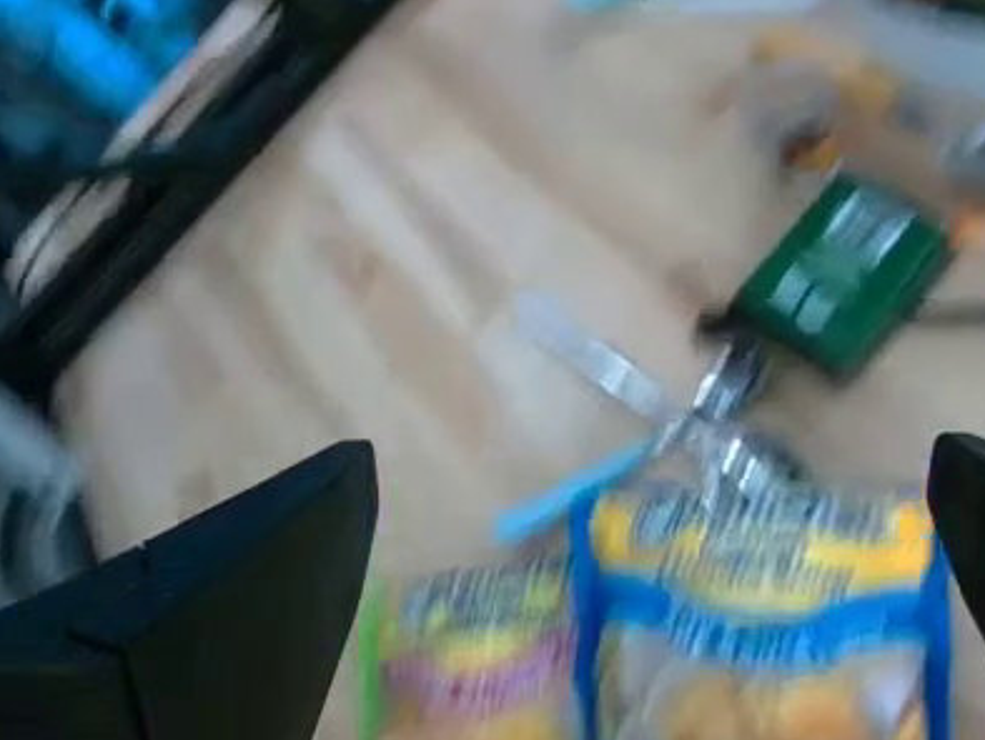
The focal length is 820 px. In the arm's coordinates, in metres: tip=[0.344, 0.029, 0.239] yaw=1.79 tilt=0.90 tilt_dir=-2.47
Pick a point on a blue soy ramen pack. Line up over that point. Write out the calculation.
Blue soy ramen pack: at (763, 608)
Going straight down, the gripper lands at: (935, 624)
Error right in the image ≈ -0.053 m
Error up in the image ≈ 0.006 m
Image right, in the arm's axes = (cos(yaw), sin(yaw)) = (cos(1.79), sin(1.79)) = (-0.217, 0.976)
Image up, in the arm's axes = (-sin(yaw), cos(yaw)) = (-0.976, -0.217)
Move = error right × image right + error up × image up = -0.053 × (-0.217, 0.976) + 0.006 × (-0.976, -0.217) = (0.006, -0.053) m
New position = tip + move = (0.344, 0.029) + (0.006, -0.053) = (0.350, -0.024) m
Length of the move = √(0.006² + (-0.053)²) = 0.053 m
Lined up before the move (within 0.02 m)? 0.053 ≥ 0.02, so no
